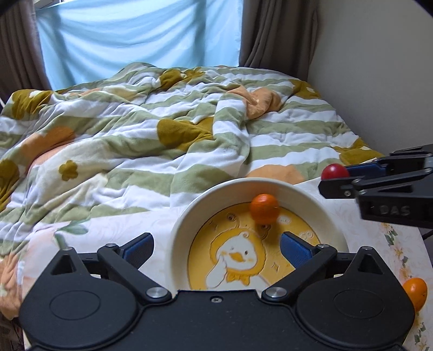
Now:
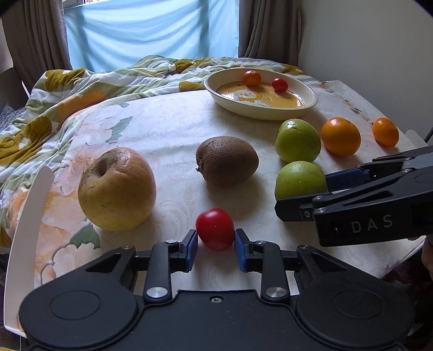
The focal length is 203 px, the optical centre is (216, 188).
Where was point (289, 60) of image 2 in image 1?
[298, 71]
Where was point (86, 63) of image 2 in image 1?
[64, 70]
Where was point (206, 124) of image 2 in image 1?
hidden
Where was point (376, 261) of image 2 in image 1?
out of view
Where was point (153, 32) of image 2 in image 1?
[139, 33]
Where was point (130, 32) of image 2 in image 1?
[113, 33]
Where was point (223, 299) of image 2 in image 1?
on the gripper
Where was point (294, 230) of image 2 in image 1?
out of view
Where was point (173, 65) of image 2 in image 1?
[158, 80]
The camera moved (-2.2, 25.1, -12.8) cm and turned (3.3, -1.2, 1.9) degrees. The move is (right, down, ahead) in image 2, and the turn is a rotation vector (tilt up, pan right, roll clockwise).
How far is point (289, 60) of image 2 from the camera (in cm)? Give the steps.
Match in image 1: (298, 71)
Lens distortion: too large to triangulate
Depth by eye ≈ 121.6 cm
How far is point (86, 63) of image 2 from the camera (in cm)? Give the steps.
Match in image 1: (64, 70)
Lens distortion: too large to triangulate
Depth by eye ≈ 105.0 cm
